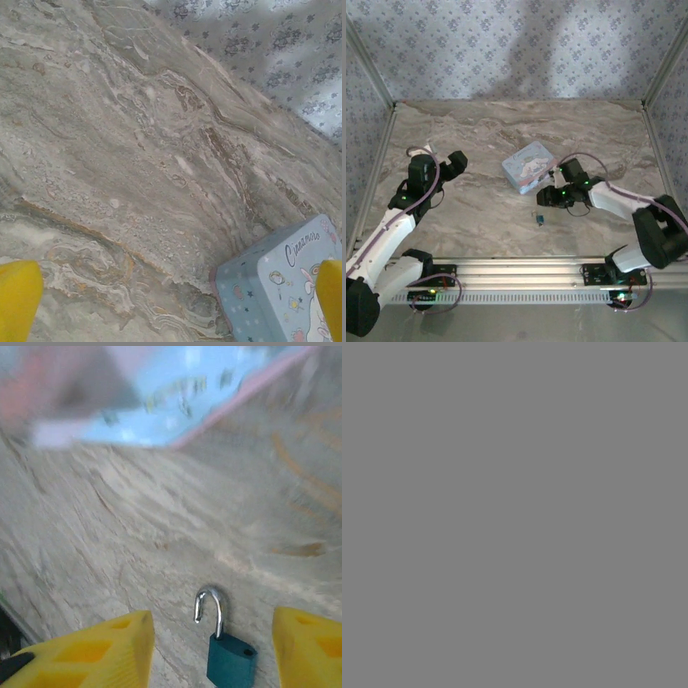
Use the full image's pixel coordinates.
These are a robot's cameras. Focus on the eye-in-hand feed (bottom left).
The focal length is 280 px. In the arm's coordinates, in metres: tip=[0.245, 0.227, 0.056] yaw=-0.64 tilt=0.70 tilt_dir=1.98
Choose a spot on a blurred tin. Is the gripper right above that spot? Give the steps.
Blurred tin: at (174, 396)
Spot straight below the gripper: (268, 584)
Offset right in the picture ≈ -0.016 m
Offset up in the picture ≈ 0.077 m
Picture right, in the arm's axes = (cos(yaw), sin(yaw)) = (cos(-0.64), sin(-0.64)) = (0.802, -0.597)
Picture up, in the arm's axes = (-sin(yaw), cos(yaw)) = (0.597, 0.802)
Move = offset right × picture right + offset up × picture up = -0.016 × (0.802, -0.597) + 0.077 × (0.597, 0.802) = (0.033, 0.071) m
Target = tip + move = (0.245, 0.227) + (0.033, 0.071) = (0.278, 0.298) m
Distance to move = √(0.033² + 0.071²) = 0.078 m
Lined up (within 0.02 m)? 0.078 ≥ 0.02, so no
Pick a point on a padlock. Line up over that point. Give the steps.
Padlock: at (229, 661)
Spot straight below the gripper: (268, 584)
Offset right in the picture ≈ -0.016 m
Offset up in the picture ≈ -0.039 m
Picture right, in the arm's axes = (cos(yaw), sin(yaw)) = (cos(-0.64), sin(-0.64)) = (0.802, -0.597)
Picture up, in the arm's axes = (-sin(yaw), cos(yaw)) = (0.597, 0.802)
Move = offset right × picture right + offset up × picture up = -0.016 × (0.802, -0.597) + (-0.039) × (0.597, 0.802) = (-0.036, -0.022) m
Target = tip + move = (0.245, 0.227) + (-0.036, -0.022) = (0.209, 0.205) m
Distance to move = √((-0.036)² + (-0.022)²) = 0.042 m
Lined up before moving (within 0.02 m)? 0.042 ≥ 0.02, so no
